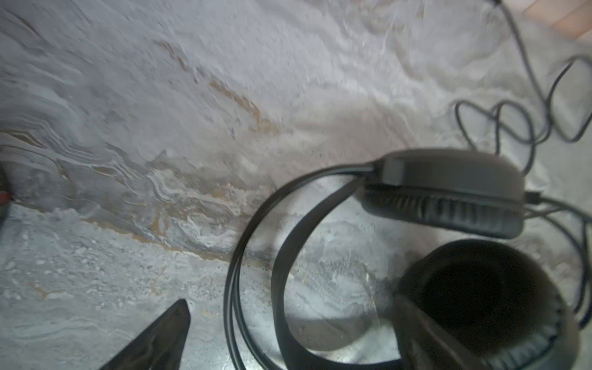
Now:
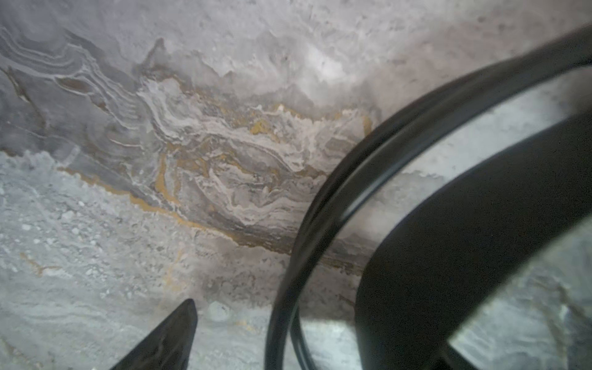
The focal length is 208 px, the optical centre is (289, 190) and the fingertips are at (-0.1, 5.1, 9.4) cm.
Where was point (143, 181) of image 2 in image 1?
[143, 224]
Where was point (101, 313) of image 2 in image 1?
[93, 323]
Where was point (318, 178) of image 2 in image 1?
[248, 218]
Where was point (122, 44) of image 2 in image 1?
[140, 151]
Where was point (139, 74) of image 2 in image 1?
[149, 166]
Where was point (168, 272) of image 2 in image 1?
[153, 283]
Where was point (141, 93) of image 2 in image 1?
[148, 175]
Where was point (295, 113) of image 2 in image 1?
[236, 187]
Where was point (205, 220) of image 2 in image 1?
[182, 246]
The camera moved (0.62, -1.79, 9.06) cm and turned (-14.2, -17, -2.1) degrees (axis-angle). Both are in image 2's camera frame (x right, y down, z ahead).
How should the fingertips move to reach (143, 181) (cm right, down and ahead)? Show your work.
In image 1: (143, 224)
Lens distortion: small
Corrected for the turn = (143, 224) rotated by (14.2, 17, 2.1) degrees = (222, 167)
Shift in x = 222 - 143 = 79 px
Pixels from centre = 222 - 289 = -67 px
Depth = (focal length * move right - pixels from centre * move ahead) / shift = (208 * 0.62 - (-67) * 9.06) / 79 = (128.96 - (-607.02)) / 79 = 735.98 / 79 = 9.3 cm
Right of the camera = (x - centre x) * depth / focal length = (143 - 289) * 9.3 / 208 = -6.5 cm
Down from the camera = (y - centre y) * depth / focal length = (181 - 190) * 9.3 / 208 = -0.4 cm
From the fingertips = (right, down, depth) - fingertips = (-6.5, -0.4, 9.3) - (-0.1, 5.1, 9.4) = (-6.4, -5.5, -0.1) cm
Between the fingers? no
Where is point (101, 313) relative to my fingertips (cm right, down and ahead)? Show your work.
In image 1: (93, 323)
Lens distortion: small
Corrected for the turn = (93, 323) rotated by (14.2, 17, 2.1) degrees = (196, 239)
Shift in x = 196 - 101 = 95 px
Pixels from centre = 196 - 289 = -93 px
Depth = (focal length * move right - pixels from centre * move ahead) / shift = (208 * 0.62 - (-93) * 9.06) / 95 = (128.96 - (-842.58)) / 95 = 971.54 / 95 = 10.2 cm
Right of the camera: about -9.3 cm
Down from the camera: about 5.6 cm
From the fingertips = (right, down, depth) - fingertips = (-9.3, 5.6, 10.2) - (-0.1, 5.1, 9.4) = (-9.2, 0.5, 0.8) cm
Between the fingers? no
